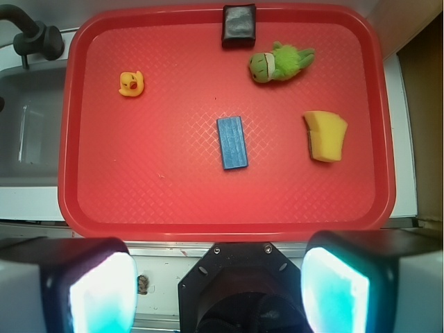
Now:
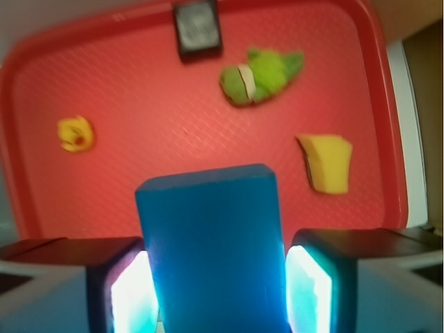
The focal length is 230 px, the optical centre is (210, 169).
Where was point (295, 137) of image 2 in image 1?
[301, 115]
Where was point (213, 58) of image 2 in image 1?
[246, 49]
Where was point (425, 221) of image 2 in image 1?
[415, 214]
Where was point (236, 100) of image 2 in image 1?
[258, 76]
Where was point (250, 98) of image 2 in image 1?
[269, 76]
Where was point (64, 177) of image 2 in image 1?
[112, 116]
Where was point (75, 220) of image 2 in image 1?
[111, 151]
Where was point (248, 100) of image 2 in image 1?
[268, 78]
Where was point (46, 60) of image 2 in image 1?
[121, 30]
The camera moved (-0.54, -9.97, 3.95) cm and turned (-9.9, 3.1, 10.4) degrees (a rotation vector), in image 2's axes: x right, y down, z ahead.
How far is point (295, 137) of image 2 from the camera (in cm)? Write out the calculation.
In image 1: (301, 115)
Lens distortion: small
With the camera's turn undone = (301, 115) rotated by (9.9, -3.1, -10.4) degrees = (277, 57)
Parallax in y = 57 − 137 = -80 px
Pixels from centre = 57 − 169 = -112 px
Depth = (focal length × move down − pixels from centre × move ahead) ÷ parallax = (230 × (-9.97) − (-112) × 3.95) ÷ (-80) = (-2293.1 − (-442.4)) ÷ (-80) = -1850.7 ÷ (-80) = 23.1 cm
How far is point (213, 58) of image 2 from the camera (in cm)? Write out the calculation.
In image 1: (246, 49)
Lens distortion: small
With the camera's turn undone = (246, 49) rotated by (9.9, -3.1, -10.4) degrees = (208, -10)
Parallax in y = -10 − 58 = -68 px
Pixels from centre = -10 − 169 = -179 px
Depth = (focal length × move down − pixels from centre × move ahead) ÷ parallax = (230 × (-9.97) − (-179) × 3.95) ÷ (-68) = (-2293.1 − (-707.05)) ÷ (-68) = -1586.05 ÷ (-68) = 23.3 cm
